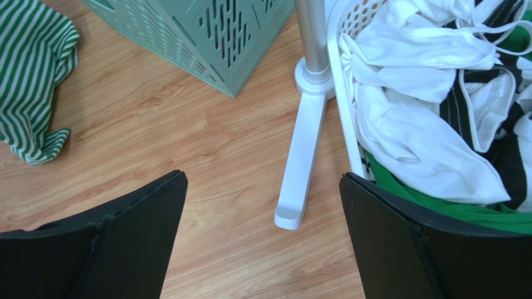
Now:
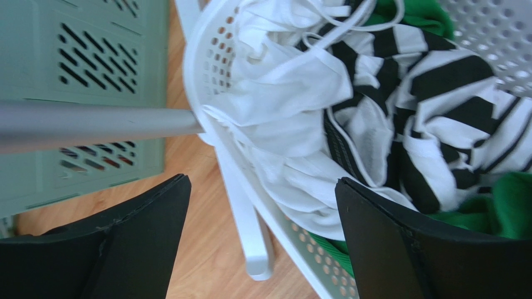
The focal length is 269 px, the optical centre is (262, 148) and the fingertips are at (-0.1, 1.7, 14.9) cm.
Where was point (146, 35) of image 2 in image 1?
out of view
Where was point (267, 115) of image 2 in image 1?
[403, 60]
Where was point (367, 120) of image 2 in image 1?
[490, 97]
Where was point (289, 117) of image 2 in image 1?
[424, 66]
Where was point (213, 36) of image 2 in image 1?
out of view
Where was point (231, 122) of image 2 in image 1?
[360, 58]
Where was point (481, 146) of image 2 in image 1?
out of view
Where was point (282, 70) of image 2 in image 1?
[431, 32]
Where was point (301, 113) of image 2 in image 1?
[435, 68]
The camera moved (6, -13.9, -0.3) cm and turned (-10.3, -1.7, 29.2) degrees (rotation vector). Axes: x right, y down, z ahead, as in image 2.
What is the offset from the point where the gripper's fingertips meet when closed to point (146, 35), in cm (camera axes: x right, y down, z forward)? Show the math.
Same point in image 1: out of view, so can't triangulate
Estimated depth ≈ 29.9 cm
Right of the camera ≈ -13.1 cm
Down from the camera ≈ -12.7 cm
From the fingertips = (right, down, depth) − fingertips = (-13.1, -12.7, 29.9) − (-0.1, 1.7, 14.9) = (-13.0, -14.4, 15.0) cm
Between the fingers? no
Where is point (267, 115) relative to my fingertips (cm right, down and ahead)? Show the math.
Same point in image 1: (403, 60)
Lens distortion: small
With the camera's turn undone = (403, 60) rotated by (10.3, 1.7, -29.2) degrees = (347, -67)
Parallax in y = -67 − 115 = -182 px
Pixels from centre = -67 − 148 = -215 px
Depth = (focal length × move down − pixels from centre × move ahead) ÷ parallax = (269 × (-13.9) − (-215) × (-0.3)) ÷ (-182) = (-3739.1 − 64.5) ÷ (-182) = -3803.6 ÷ (-182) = 20.9 cm
Right of the camera = (x − centre x) × depth ÷ focal length = (267 − 262) × 20.9 ÷ 269 = 0.4 cm
Down from the camera = (y − centre y) × depth ÷ focal length = (115 − 148) × 20.9 ÷ 269 = -2.6 cm
From the fingertips = (right, down, depth) − fingertips = (0.4, -2.6, 20.9) − (-0.1, 1.7, 14.9) = (0.5, -4.3, 6.0) cm
Between the fingers? no
